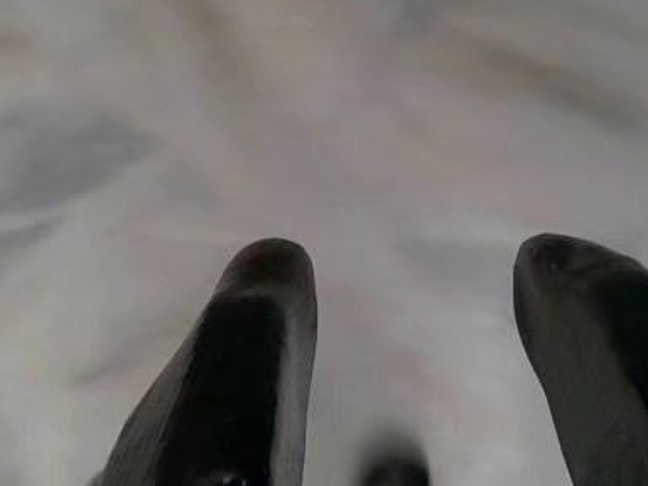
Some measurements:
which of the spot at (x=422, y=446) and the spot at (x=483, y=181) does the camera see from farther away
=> The spot at (x=483, y=181) is more distant.
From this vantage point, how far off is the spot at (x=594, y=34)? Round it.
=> It's 0.82 m away.
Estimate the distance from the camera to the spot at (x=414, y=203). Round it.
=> Depth: 0.81 m.
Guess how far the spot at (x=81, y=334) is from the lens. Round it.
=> Estimated at 0.81 m.
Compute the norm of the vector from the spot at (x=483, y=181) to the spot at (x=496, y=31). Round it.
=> I'd say 0.19 m.
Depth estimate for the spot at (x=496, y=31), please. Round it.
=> About 0.82 m from the camera.
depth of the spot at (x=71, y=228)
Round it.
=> Estimated at 0.83 m.
